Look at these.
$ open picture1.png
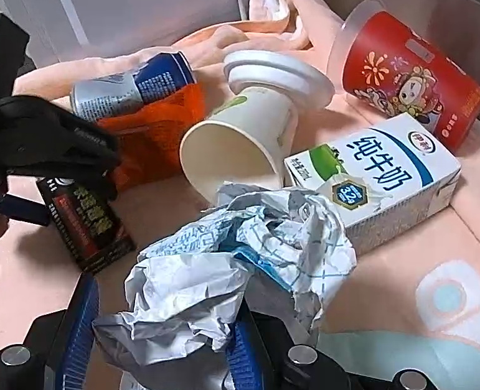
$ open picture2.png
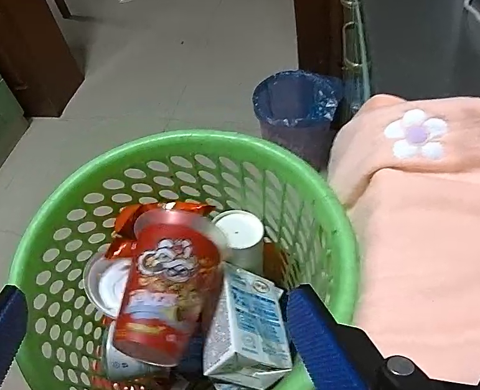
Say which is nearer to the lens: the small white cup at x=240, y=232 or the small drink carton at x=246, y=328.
The small drink carton.
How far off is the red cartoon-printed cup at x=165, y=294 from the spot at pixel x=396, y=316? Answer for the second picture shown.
16.9 cm.
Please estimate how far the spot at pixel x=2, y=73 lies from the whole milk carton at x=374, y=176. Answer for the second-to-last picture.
21.7 cm.
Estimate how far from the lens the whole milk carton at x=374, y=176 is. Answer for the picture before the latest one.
22.4 cm.
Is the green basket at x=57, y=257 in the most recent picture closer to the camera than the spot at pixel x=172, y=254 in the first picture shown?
No.
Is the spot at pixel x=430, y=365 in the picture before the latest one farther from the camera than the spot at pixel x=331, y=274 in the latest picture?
No.
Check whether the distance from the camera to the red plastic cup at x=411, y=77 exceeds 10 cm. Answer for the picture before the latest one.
Yes.
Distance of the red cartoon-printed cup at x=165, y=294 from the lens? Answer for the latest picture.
28.1 cm.
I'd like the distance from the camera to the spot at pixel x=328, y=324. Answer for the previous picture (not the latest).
21.0 cm.
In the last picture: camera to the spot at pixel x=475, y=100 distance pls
23.2 cm.
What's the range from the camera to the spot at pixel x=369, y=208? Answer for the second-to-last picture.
20.8 cm.
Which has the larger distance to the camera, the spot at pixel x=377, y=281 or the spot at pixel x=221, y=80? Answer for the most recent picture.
The spot at pixel x=221, y=80.
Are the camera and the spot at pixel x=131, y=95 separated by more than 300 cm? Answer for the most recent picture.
No.
